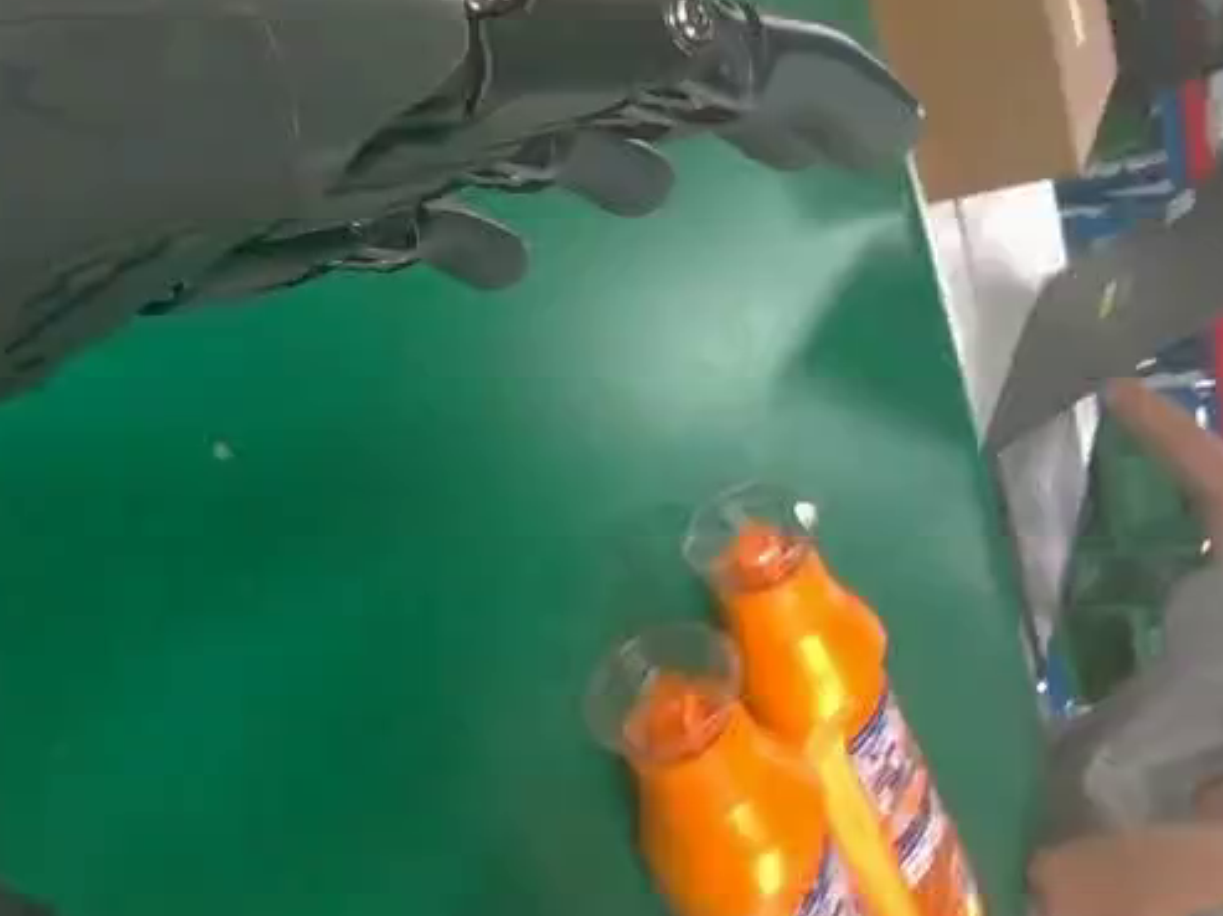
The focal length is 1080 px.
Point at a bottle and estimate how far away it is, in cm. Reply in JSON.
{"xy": [742, 860], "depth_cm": 41.7}
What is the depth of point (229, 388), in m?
0.299
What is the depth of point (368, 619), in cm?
33.2
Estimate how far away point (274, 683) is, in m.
0.299
